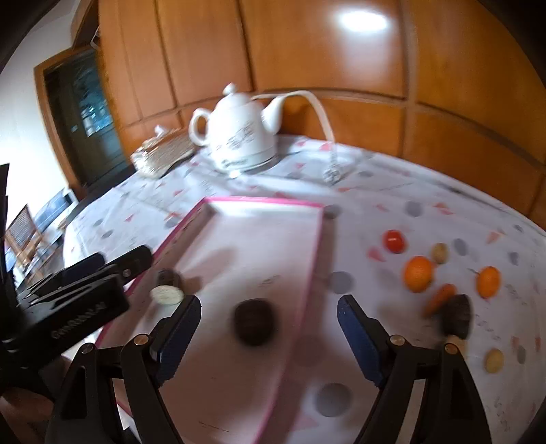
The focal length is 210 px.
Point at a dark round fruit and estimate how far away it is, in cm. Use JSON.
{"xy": [253, 320], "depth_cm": 16.7}
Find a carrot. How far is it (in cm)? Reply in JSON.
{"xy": [440, 299], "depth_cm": 16.1}
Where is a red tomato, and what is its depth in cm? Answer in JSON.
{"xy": [394, 240], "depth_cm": 22.0}
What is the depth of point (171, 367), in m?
0.068
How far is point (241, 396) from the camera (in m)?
0.137
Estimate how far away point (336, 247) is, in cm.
24.5
